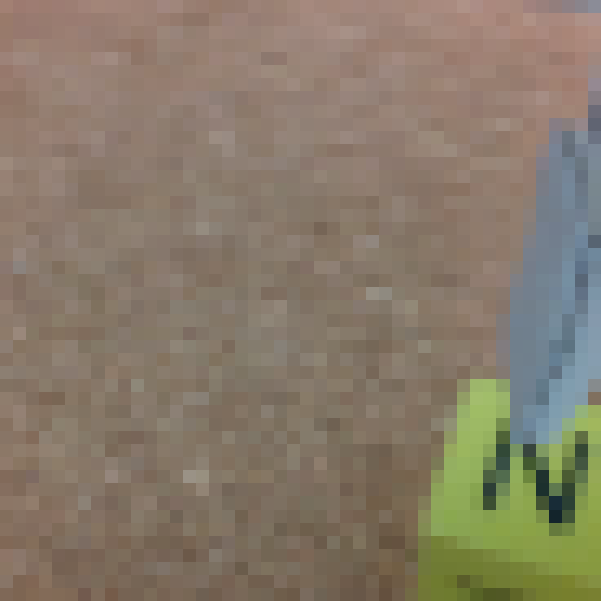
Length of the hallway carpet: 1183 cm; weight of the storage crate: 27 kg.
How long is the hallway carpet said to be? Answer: 1183 cm
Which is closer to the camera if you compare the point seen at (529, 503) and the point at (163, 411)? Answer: point seen at (529, 503)
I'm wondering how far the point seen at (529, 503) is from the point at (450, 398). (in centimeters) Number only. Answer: 5.3
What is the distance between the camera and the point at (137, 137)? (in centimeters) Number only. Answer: 33.3
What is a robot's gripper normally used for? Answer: Grasping and holding objects.
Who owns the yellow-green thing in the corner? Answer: I can't tell from the photo who owns it.
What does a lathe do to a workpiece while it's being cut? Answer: It spins it.
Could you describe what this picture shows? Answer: A blurry view of a speckled brown surface, with a yellow-green object marked with dark lettering at the lower right and a grey piece with dark marks just above it.
